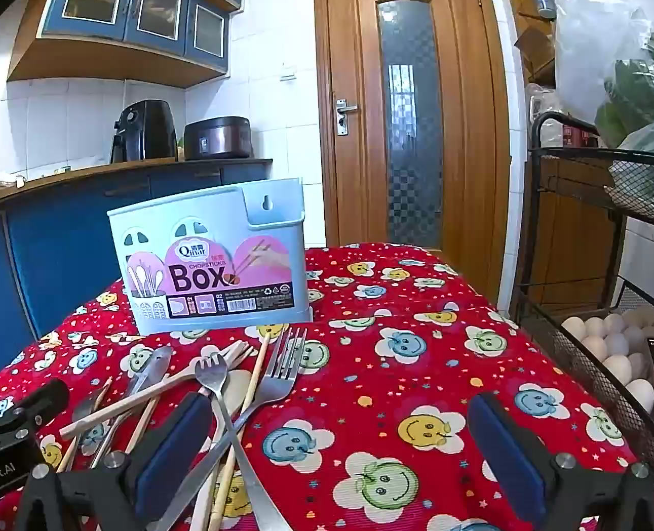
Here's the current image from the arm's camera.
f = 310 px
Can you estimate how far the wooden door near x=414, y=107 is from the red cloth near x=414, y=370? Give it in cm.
Roughly 135.4 centimetres in a straight line.
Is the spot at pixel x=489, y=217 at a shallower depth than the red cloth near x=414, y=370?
no
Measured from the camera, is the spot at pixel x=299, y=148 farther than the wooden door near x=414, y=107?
yes
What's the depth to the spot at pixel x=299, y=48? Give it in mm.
About 1272 millimetres.
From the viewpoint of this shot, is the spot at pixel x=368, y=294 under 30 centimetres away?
no
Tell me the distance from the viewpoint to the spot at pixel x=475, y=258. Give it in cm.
Maybe 135.3 centimetres.
